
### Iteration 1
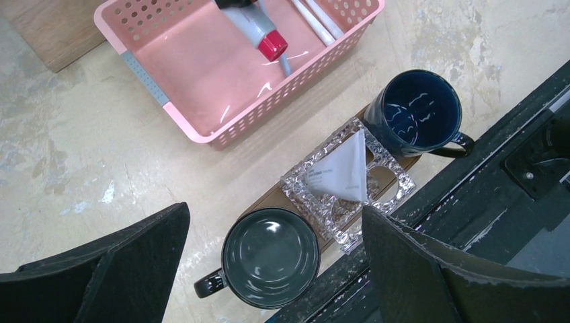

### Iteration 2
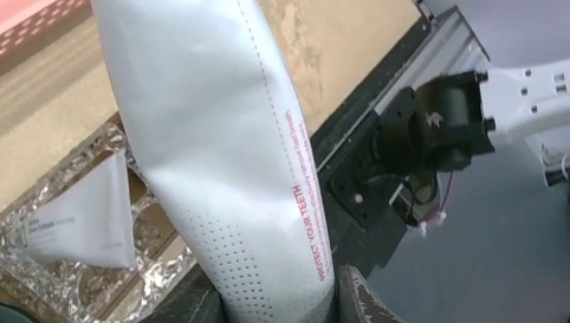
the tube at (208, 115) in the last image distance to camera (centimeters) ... 10.0
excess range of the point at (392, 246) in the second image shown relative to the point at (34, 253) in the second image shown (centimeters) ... 28.7
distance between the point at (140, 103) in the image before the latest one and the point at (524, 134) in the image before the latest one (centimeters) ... 55.9
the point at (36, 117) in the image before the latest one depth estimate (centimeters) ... 38.5
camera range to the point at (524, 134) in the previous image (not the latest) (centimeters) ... 42.9
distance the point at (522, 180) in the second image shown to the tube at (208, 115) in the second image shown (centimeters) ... 73.9
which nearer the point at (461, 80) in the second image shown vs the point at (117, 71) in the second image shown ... point at (117, 71) in the second image shown
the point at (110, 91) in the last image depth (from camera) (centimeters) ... 43.8
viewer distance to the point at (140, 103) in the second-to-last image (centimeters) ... 39.9
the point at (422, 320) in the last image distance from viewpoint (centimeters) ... 55.8
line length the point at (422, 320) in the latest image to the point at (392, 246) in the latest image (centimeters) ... 9.0
